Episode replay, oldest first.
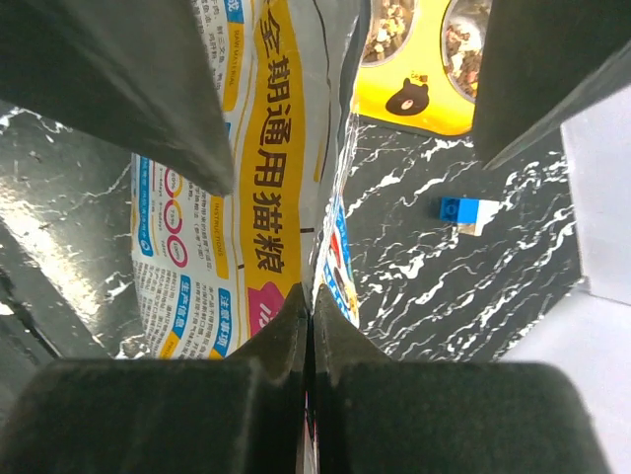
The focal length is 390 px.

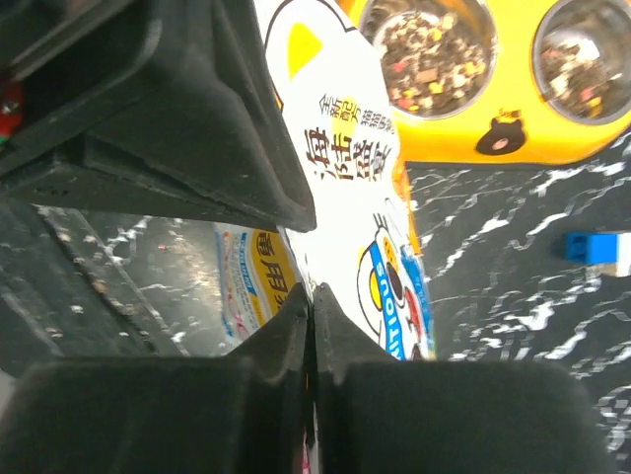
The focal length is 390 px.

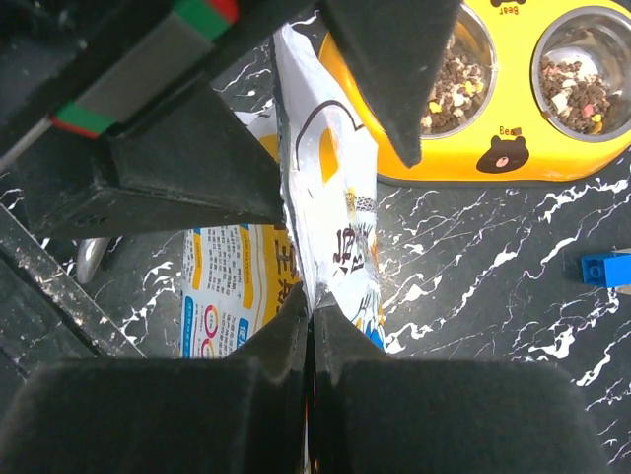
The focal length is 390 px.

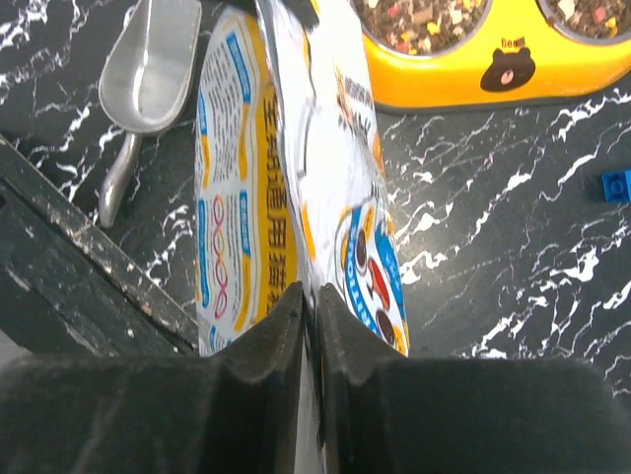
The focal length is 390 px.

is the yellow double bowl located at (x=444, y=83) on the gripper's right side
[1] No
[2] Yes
2
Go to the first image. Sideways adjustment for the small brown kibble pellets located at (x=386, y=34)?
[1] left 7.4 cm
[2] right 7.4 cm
2
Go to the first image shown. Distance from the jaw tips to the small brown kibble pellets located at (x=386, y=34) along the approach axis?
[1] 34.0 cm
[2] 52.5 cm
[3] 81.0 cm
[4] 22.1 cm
1
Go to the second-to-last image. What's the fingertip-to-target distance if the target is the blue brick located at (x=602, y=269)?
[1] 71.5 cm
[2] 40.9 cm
2
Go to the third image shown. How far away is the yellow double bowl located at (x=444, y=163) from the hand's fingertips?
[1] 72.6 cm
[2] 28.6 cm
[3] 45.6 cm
2
